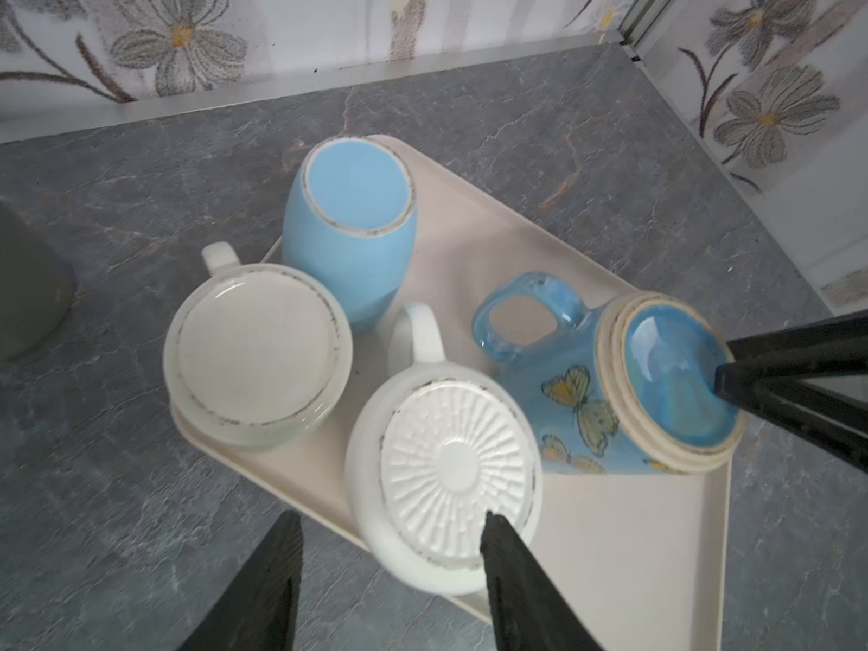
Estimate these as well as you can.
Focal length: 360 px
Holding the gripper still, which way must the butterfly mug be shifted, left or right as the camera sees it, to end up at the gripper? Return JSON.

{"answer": "left"}

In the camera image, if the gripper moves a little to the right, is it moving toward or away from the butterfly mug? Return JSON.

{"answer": "toward"}

